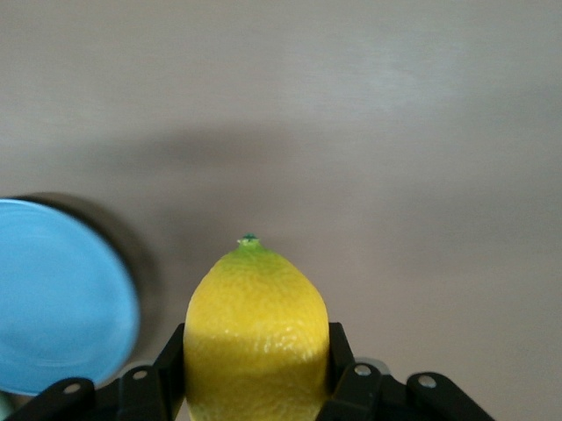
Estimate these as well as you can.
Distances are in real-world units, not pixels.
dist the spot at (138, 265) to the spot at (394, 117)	260 mm
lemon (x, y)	(257, 333)
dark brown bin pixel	no dark brown bin visible
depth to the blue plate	314 mm
